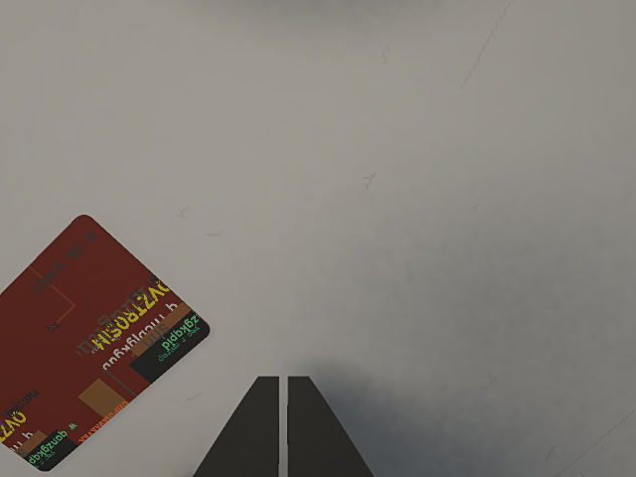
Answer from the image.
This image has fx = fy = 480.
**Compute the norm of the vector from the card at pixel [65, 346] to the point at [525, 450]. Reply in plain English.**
That's roughly 16.2 cm.

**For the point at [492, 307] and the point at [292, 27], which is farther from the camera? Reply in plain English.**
Probably the point at [492, 307].

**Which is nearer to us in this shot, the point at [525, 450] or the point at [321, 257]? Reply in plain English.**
That's the point at [321, 257].

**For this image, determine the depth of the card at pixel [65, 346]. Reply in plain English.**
Somewhere near 15.1 cm.

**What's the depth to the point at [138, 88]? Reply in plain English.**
It's 12.9 cm away.

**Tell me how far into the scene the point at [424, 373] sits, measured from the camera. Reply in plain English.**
I'd say 16.3 cm.

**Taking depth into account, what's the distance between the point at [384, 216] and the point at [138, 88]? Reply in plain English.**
Best guess: 7.8 cm.

